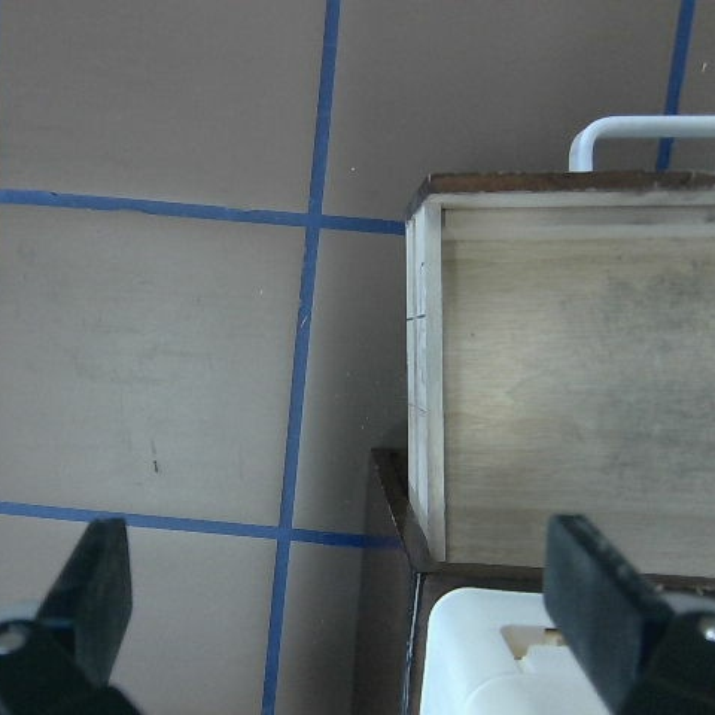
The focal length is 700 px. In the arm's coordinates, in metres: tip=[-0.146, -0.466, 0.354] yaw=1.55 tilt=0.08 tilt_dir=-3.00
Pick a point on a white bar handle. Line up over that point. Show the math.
White bar handle: at (708, 125)
Going straight down, the gripper lands at: (321, 348)
Error right in the image ≈ 0.196 m
Error up in the image ≈ 0.128 m
Image right, in the arm's axes = (cos(yaw), sin(yaw)) = (cos(1.55), sin(1.55)) = (0.021, 1.000)
Image up, in the arm's axes = (-sin(yaw), cos(yaw)) = (-1.000, 0.021)
Move = error right × image right + error up × image up = 0.196 × (0.021, 1.000) + 0.128 × (-1.000, 0.021) = (-0.124, 0.199) m
New position = tip + move = (-0.146, -0.466) + (-0.124, 0.199) = (-0.270, -0.267) m
Length of the move = √((-0.124)² + 0.199²) = 0.234 m
Lined up before moving (within 0.02 m)? 0.234 ≥ 0.02, so no
